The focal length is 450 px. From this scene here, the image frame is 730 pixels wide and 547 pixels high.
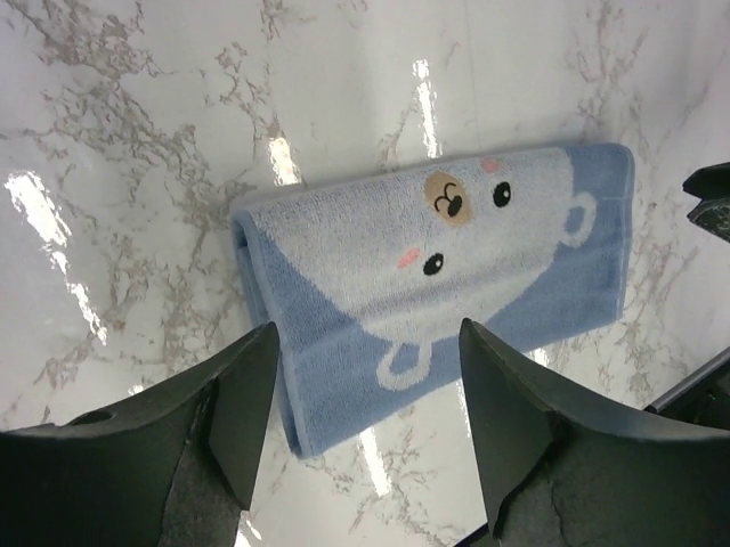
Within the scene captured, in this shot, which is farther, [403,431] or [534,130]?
[403,431]

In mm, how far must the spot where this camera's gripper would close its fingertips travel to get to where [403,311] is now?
93

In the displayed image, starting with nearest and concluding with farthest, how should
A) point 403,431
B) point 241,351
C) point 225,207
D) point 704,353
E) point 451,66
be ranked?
point 241,351 → point 225,207 → point 451,66 → point 403,431 → point 704,353

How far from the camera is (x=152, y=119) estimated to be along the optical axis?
17.3cm

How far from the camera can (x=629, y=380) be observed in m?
0.421

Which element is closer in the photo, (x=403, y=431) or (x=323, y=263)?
(x=323, y=263)

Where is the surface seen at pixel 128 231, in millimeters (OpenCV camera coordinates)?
(-99, -18, 182)

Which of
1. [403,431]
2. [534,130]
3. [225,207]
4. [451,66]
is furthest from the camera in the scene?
[403,431]

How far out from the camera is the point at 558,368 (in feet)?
1.176

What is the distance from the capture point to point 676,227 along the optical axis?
37.4 cm

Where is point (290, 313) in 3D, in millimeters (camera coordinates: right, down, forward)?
(-36, 17, 200)

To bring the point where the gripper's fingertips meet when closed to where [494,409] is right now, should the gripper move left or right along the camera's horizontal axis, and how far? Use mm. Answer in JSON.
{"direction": "right", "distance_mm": 31}

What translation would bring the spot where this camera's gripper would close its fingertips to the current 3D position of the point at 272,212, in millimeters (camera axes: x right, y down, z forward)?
(-40, -45, 39)

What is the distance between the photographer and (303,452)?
0.224m

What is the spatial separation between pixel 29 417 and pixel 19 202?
3.61 inches

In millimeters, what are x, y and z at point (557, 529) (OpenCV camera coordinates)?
(31, 43, 75)

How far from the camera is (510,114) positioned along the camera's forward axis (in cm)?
25.3

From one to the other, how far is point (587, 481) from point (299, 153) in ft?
0.582

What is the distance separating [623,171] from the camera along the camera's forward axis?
0.929 feet

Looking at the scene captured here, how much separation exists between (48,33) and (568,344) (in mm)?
363

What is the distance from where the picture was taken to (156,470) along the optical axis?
0.067 metres

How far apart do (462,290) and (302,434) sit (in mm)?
117

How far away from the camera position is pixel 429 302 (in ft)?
0.812

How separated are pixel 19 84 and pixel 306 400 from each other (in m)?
0.167

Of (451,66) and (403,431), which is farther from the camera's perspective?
(403,431)

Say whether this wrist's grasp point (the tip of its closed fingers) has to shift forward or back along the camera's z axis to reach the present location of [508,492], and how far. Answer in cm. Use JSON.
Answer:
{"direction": "back", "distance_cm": 5.2}

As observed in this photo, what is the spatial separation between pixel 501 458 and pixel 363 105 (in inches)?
6.58
